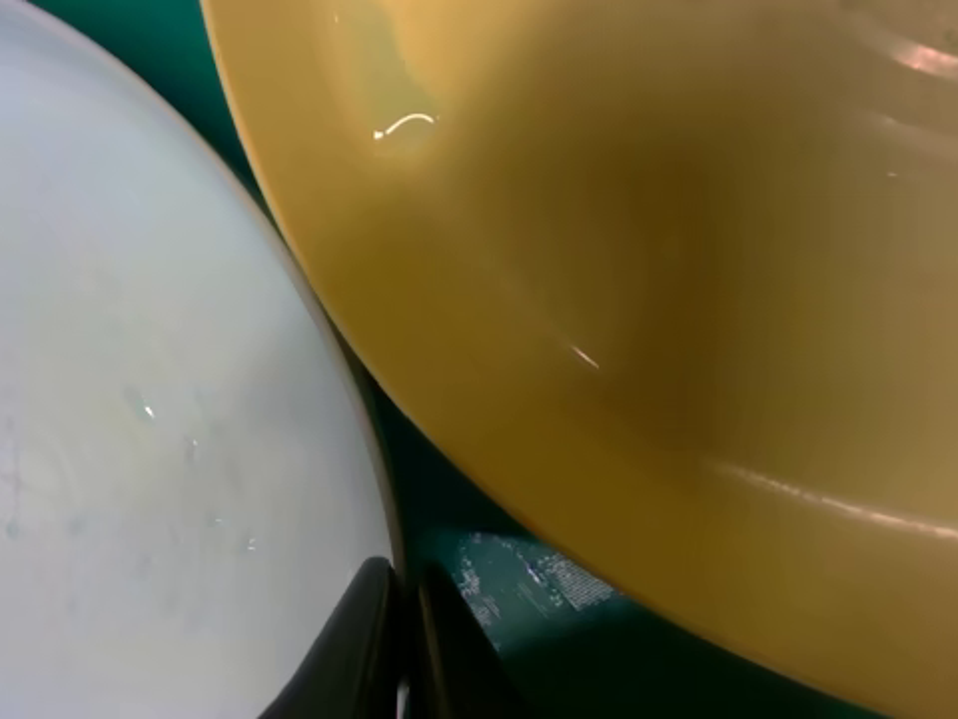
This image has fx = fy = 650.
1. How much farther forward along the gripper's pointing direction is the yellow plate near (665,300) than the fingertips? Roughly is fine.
0.01m
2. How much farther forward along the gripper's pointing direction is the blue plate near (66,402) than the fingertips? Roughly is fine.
0.04m
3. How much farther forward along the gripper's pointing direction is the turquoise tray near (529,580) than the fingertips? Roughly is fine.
0.01m
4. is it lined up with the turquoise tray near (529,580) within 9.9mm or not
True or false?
false
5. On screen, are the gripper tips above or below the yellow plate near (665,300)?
below
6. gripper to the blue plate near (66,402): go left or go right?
left
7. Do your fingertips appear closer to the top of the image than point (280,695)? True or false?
true
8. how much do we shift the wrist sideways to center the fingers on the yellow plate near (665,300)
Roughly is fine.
right: 0.04m
